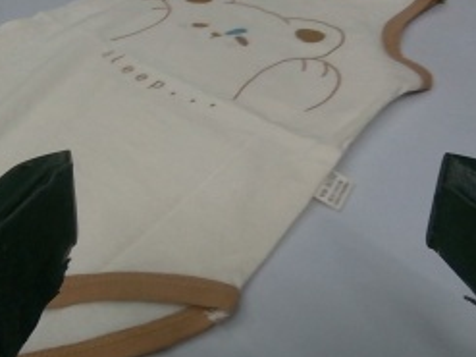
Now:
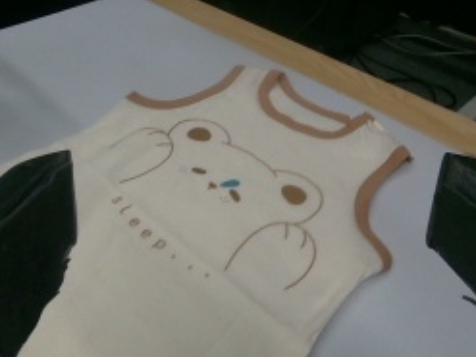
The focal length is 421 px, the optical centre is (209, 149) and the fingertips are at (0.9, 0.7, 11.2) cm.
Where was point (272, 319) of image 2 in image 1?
[293, 135]
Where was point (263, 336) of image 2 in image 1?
[283, 149]
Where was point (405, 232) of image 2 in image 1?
[445, 55]
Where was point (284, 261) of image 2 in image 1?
[303, 88]
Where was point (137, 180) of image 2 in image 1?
[131, 37]
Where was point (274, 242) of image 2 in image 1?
[290, 73]
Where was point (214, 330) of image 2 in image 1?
[224, 149]
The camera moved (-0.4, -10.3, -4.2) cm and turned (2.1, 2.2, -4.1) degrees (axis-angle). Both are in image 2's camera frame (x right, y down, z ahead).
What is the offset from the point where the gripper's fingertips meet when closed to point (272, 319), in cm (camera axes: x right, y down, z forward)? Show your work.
In image 1: (293, 135)
Lens distortion: small
Corrected for the turn = (293, 135) rotated by (-2.1, -2.2, 4.1) degrees = (277, 156)
Parallax in y = 156 - 319 = -163 px
Pixels from centre = 156 - 149 = 7 px
Depth = (focal length * move down - pixels from centre * move ahead) / parallax = (421 * (-10.3) - 7 * (-4.2)) / (-163) = (-4336.3 - (-29.4)) / (-163) = -4306.9 / (-163) = 26.4 cm
Right of the camera = (x - centre x) * depth / focal length = (272 - 209) * 26.4 / 421 = 4.0 cm
Down from the camera = (y - centre y) * depth / focal length = (319 - 149) * 26.4 / 421 = 10.7 cm
From the fingertips = (right, down, depth) - fingertips = (4.0, 10.7, 26.4) - (0.9, 0.7, 11.2) = (3.1, 10.0, 15.2) cm
Is that point where the fingertips would close? no
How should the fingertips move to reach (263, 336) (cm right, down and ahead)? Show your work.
In image 1: (283, 149)
Lens distortion: small
Corrected for the turn = (283, 149) rotated by (-2.1, -2.2, 4.1) degrees = (266, 169)
Parallax in y = 169 - 336 = -167 px
Pixels from centre = 169 - 149 = 20 px
Depth = (focal length * move down - pixels from centre * move ahead) / parallax = (421 * (-10.3) - 20 * (-4.2)) / (-167) = (-4336.3 - (-84)) / (-167) = -4252.3 / (-167) = 25.5 cm
Right of the camera = (x - centre x) * depth / focal length = (263 - 209) * 25.5 / 421 = 3.3 cm
Down from the camera = (y - centre y) * depth / focal length = (336 - 149) * 25.5 / 421 = 11.3 cm
From the fingertips = (right, down, depth) - fingertips = (3.3, 11.3, 25.5) - (0.9, 0.7, 11.2) = (2.4, 10.6, 14.3) cm
Is that point where the fingertips would close? no
